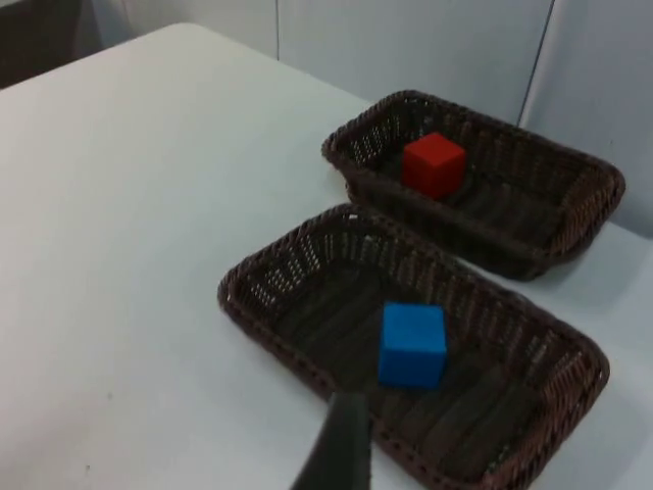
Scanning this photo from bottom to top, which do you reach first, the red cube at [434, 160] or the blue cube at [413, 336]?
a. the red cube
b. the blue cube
b
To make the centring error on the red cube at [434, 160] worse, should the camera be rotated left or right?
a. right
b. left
b
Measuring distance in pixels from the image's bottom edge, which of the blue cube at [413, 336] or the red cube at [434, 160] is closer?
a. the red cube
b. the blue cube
b
